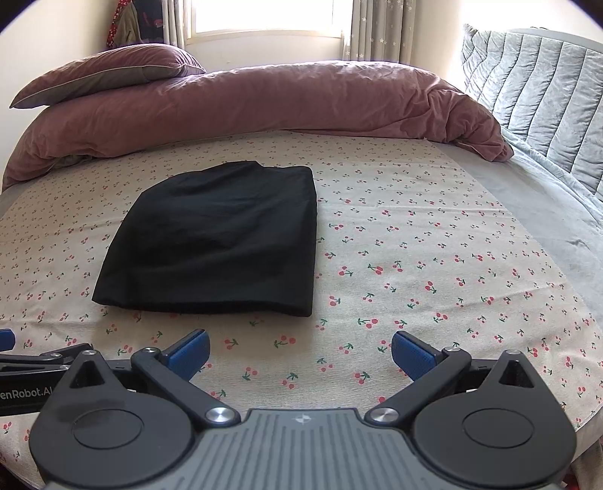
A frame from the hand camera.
nearer the camera? the rolled mauve duvet @ x=264, y=106 or the spot at x=207, y=45
rolled mauve duvet @ x=264, y=106
What's the depth of the pants @ x=222, y=241 in this frame, in centimetres? Number only.
29.2
What's the camera's distance to the spot at x=377, y=344, in centimetres? Number only.
23.5
What's the distance to the spot at x=434, y=164 from the camera position, in centimetres? Number only.
56.7
the spot at x=337, y=73 vs the spot at x=405, y=344, which is further away
spot at x=337, y=73
Please report the distance between the lens and the spot at x=411, y=103. Use centimetres. Number only.
66.3
camera to the spot at x=293, y=391 distance pls
Use centimetres. Number only.
20.3
